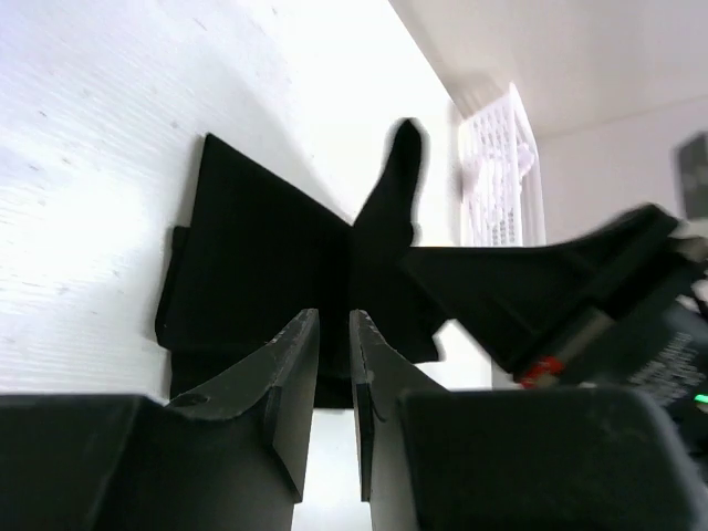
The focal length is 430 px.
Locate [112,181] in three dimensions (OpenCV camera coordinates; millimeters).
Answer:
(-132, -51, 242)

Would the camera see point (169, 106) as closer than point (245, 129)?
Yes

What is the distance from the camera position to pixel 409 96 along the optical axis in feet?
2.02

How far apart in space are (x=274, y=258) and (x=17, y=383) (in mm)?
182

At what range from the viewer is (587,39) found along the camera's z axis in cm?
67.2

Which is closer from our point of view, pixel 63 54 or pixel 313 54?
pixel 63 54

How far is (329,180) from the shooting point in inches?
16.66

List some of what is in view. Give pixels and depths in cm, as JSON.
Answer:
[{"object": "shirt", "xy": [256, 254], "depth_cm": 32.1}]

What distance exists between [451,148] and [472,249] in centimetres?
57.9

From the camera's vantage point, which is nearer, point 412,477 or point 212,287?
point 412,477

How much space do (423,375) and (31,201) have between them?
21.5 centimetres

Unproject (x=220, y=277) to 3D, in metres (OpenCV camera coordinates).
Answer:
(-0.085, 0.004, 0.292)

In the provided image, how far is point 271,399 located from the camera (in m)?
0.07

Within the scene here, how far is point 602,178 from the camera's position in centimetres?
84.5

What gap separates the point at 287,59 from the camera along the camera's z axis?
15.18 inches

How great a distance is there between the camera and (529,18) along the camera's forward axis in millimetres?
640

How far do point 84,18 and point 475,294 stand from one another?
262mm

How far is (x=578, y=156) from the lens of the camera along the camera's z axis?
881 millimetres
